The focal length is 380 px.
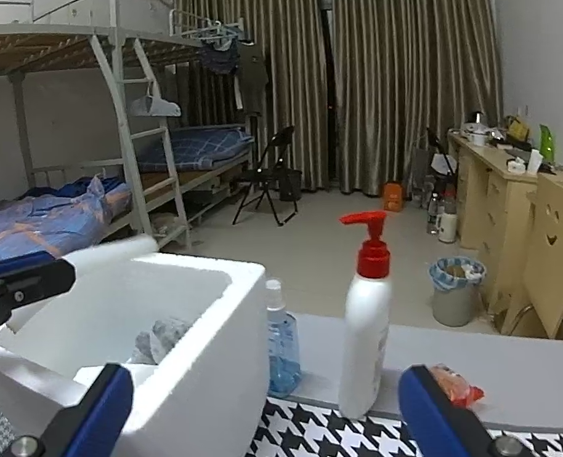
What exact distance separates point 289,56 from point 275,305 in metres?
3.641

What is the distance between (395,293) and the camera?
1.981 m

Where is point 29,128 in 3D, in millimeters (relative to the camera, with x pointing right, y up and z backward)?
(-1771, 764, -2189)

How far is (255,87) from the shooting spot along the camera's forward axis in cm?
348.8

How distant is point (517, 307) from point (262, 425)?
132.9 centimetres

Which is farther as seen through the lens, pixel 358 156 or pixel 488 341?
pixel 358 156

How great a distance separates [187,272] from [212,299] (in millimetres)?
30

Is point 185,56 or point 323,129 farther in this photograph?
point 323,129

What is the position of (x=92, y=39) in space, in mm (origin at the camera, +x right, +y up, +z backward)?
(-925, 976, -1554)

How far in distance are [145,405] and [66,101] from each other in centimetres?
306.1

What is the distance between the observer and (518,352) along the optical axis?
0.395 m

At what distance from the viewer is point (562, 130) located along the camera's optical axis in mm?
1791

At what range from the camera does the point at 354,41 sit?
3287 mm

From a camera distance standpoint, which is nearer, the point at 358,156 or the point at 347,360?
the point at 347,360

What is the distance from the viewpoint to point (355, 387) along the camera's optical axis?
315mm

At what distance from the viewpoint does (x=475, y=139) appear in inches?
91.41

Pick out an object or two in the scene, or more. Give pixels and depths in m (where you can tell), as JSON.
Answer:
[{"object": "clear blue spray bottle", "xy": [283, 352]}, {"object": "grey table", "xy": [530, 376], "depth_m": 0.351}, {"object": "red crinkly packet", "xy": [456, 385], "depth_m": 0.326}, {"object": "smooth white pump bottle", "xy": [363, 339], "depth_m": 0.296}]

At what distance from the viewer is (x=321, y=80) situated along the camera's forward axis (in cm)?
353.0
